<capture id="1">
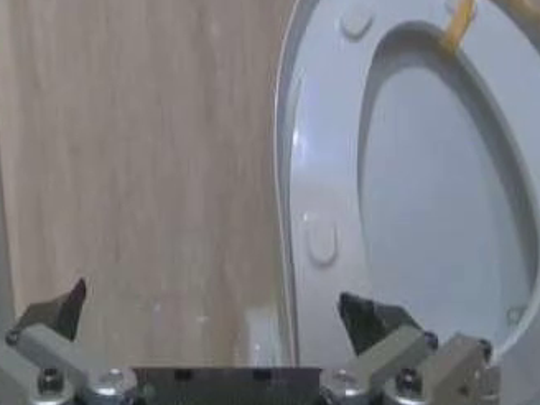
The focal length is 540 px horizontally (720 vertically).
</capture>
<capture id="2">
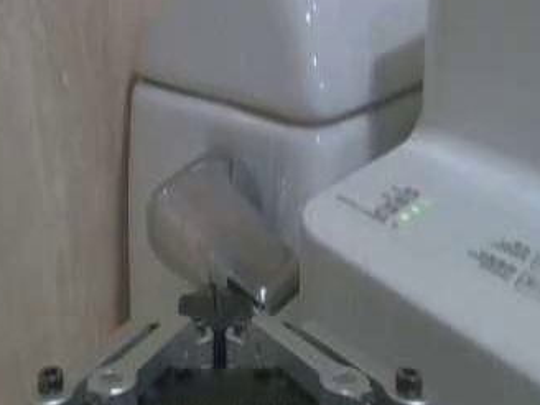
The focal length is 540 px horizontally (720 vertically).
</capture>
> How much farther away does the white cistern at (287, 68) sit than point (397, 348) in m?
0.087 metres.
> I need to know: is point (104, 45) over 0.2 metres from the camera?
yes
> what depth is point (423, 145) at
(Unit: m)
Maybe 0.255 metres.
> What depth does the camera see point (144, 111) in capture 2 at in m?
I'd say 0.339 metres.
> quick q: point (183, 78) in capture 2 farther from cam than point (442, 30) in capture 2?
yes
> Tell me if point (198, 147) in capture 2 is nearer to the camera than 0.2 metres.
no
